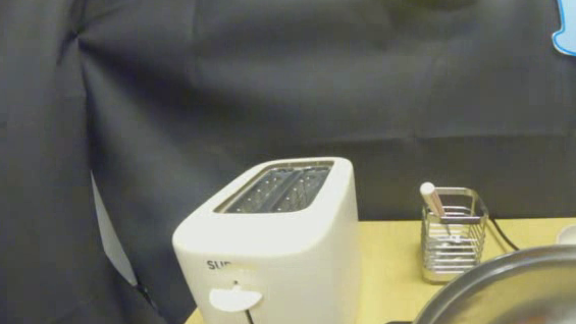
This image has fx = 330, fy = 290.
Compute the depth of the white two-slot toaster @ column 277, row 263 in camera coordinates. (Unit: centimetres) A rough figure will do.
20 centimeters

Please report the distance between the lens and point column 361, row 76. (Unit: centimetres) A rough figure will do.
51 centimeters

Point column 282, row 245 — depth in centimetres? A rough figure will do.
20 centimeters

